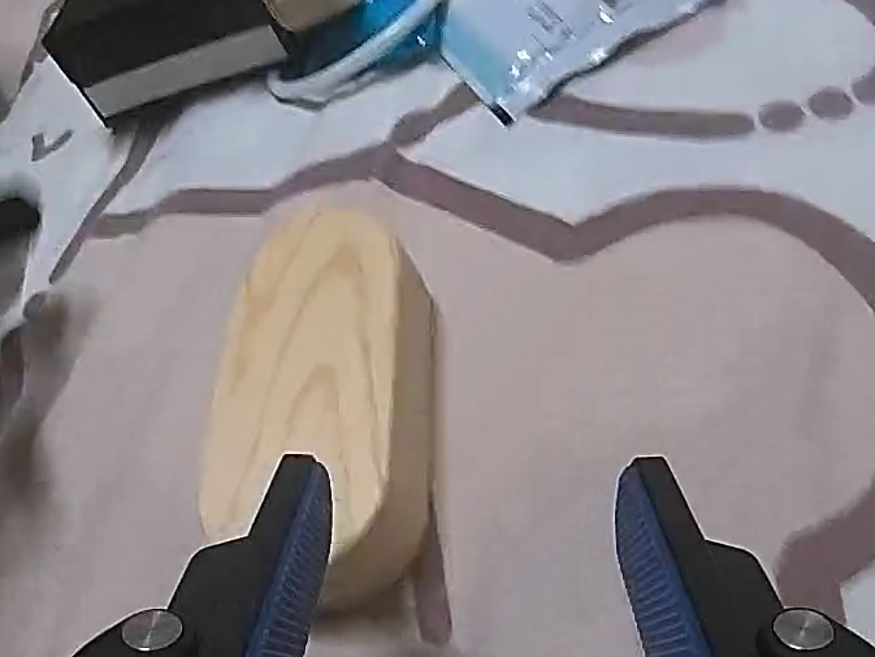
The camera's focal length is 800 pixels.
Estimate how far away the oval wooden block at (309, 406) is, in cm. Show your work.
Real span: about 5.0 cm
Opposite edges: (208, 402), (437, 411)
Span in pixels = sqrt((437 - 208)^2 + (411 - 402)^2) = 229 px
Distance = focal length * real span / span in pixels = 800 * 5.0 / 229 = 17.5 cm
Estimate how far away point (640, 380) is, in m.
0.16
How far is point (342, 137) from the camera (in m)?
0.24
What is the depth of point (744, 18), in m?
0.22
